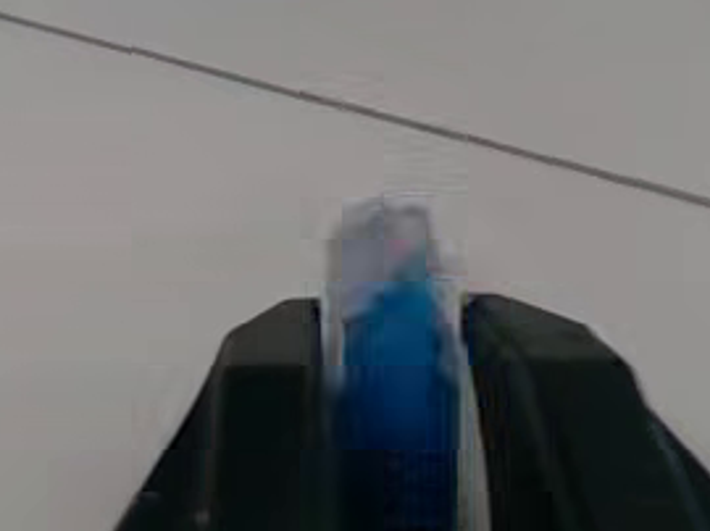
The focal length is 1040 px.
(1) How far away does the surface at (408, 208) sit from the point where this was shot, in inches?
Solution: About 5.1 inches.
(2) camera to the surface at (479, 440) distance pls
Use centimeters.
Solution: About 9.1 centimeters.
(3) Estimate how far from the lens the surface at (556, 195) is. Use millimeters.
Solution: About 135 millimeters.
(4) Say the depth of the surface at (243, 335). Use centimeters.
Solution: About 8.5 centimeters.
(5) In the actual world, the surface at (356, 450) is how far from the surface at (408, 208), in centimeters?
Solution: About 4.7 centimeters.
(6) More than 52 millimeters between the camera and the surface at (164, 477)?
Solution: Yep.
